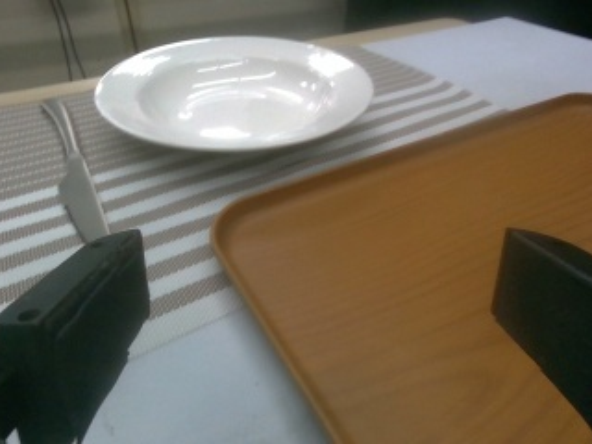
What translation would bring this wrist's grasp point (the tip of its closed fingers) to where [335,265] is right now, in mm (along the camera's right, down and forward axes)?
(15, 15, 95)

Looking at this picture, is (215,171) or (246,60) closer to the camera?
(215,171)

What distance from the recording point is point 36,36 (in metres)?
1.058

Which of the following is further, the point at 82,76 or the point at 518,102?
the point at 82,76

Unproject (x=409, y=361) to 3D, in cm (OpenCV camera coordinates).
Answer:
(4.8, 5.9, 17.1)

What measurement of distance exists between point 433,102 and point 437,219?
174 millimetres

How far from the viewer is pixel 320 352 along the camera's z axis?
170 mm

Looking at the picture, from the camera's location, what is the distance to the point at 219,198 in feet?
0.828

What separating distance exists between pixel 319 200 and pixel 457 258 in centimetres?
8.5

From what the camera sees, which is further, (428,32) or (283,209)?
(428,32)

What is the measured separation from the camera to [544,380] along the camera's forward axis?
6.59 inches

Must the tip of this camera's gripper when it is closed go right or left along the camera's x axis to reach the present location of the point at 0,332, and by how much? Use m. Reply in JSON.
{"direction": "left", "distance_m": 0.048}

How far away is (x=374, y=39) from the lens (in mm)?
543

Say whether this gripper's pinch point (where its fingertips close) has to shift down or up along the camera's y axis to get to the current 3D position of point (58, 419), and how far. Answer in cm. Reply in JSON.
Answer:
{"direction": "down", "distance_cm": 2.3}

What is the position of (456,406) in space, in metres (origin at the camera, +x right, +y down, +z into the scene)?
(0.062, 0.072, 0.158)

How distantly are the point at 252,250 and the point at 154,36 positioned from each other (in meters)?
1.277

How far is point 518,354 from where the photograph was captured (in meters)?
0.176

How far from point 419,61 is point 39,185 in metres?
0.394

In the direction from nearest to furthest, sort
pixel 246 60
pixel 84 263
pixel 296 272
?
pixel 84 263
pixel 296 272
pixel 246 60

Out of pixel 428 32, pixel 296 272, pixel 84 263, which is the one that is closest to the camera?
pixel 84 263

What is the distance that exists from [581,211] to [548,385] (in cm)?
13.6

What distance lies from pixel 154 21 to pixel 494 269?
1328mm

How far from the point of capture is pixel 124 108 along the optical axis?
0.283 m

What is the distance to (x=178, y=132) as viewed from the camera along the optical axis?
279 millimetres

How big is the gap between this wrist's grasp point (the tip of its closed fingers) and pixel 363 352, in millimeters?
80

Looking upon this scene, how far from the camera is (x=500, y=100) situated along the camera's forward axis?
38.3 centimetres

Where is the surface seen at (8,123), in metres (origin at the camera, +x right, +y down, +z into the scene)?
(-0.235, -0.081, 0.316)
